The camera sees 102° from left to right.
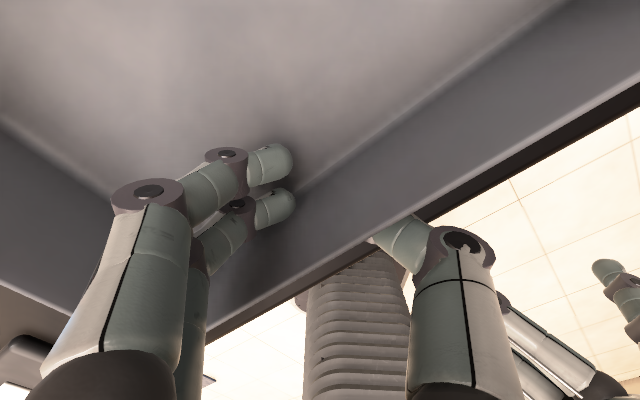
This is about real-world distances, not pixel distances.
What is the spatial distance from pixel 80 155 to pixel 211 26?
0.09 m

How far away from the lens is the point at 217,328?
0.21m

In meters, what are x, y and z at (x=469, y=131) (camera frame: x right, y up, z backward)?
(0.046, 0.021, -0.080)

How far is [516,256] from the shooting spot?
1332 millimetres

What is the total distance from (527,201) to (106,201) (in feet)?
4.74

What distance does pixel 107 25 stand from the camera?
0.10 meters

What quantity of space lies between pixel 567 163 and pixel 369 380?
1.15 meters

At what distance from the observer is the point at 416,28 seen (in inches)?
3.92

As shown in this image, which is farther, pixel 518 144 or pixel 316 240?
pixel 316 240

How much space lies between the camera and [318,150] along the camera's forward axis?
12.6cm

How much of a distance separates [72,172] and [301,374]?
2294 millimetres

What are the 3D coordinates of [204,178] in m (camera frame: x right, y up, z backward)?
(-0.037, 0.007, -0.085)

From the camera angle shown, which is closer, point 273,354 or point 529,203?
point 529,203

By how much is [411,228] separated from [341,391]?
61.3cm

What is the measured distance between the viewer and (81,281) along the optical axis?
0.11 m

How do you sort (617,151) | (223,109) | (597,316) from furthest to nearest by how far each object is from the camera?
(597,316), (617,151), (223,109)

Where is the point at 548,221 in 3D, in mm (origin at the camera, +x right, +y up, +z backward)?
(1058, -100, -1212)

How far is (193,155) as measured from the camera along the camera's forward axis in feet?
0.42

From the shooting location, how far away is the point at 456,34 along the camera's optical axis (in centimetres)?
10.1

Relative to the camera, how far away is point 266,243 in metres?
0.12

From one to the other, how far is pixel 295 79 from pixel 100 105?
0.09 meters

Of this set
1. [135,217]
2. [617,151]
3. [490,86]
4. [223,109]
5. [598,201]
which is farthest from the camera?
[598,201]
